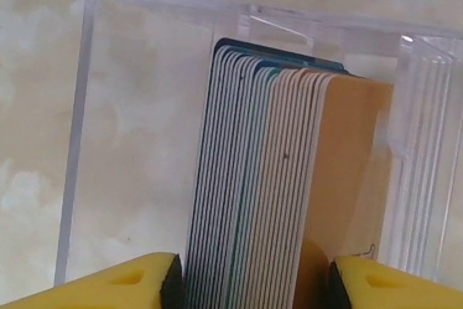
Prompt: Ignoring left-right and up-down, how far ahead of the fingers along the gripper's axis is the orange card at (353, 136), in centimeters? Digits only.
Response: 1.4

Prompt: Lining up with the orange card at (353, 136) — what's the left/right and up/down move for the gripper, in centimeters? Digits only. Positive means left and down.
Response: (-1.9, -2.4)

